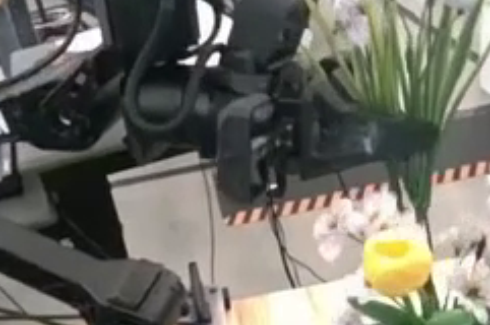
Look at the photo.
Q1. Edge to edge, how wide is the yellow bud in centimeters? Roughly is fine.
A1. I'd estimate 3 cm.

